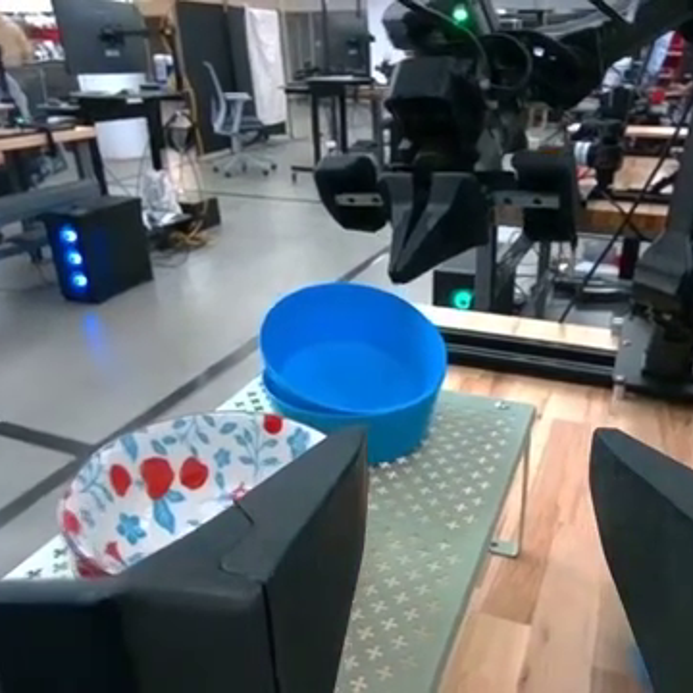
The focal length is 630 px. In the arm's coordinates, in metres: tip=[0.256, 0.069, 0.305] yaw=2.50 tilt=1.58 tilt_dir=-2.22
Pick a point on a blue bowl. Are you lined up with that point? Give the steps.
Blue bowl: at (349, 343)
Where the gripper would land if lowered straight down: below the image
Error right in the image ≈ -0.070 m
Error up in the image ≈ 0.335 m
Image right, in the arm's axes = (cos(yaw), sin(yaw)) = (cos(2.50), sin(2.50)) = (-0.801, 0.598)
Image up, in the arm's axes = (-sin(yaw), cos(yaw)) = (-0.598, -0.801)
Move = error right × image right + error up × image up = -0.070 × (-0.801, 0.598) + 0.335 × (-0.598, -0.801) = (-0.144, -0.310) m
New position = tip + move = (0.256, 0.069) + (-0.144, -0.310) = (0.112, -0.241) m
Length of the move = √((-0.144)² + (-0.310)²) = 0.342 m
Lined up (within 0.02 m)? 0.342 ≥ 0.02, so no
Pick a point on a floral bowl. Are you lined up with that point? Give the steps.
Floral bowl: at (166, 478)
Where the gripper would land if lowered straight down: below the image
Error right in the image ≈ -0.136 m
Error up in the image ≈ 0.163 m
Image right, in the arm's axes = (cos(yaw), sin(yaw)) = (cos(2.50), sin(2.50)) = (-0.801, 0.598)
Image up, in the arm's axes = (-sin(yaw), cos(yaw)) = (-0.598, -0.801)
Move = error right × image right + error up × image up = -0.136 × (-0.801, 0.598) + 0.163 × (-0.598, -0.801) = (0.011, -0.212) m
New position = tip + move = (0.256, 0.069) + (0.011, -0.212) = (0.267, -0.143) m
Length of the move = √(0.011² + (-0.212)²) = 0.212 m
Lined up (within 0.02 m)? 0.212 ≥ 0.02, so no
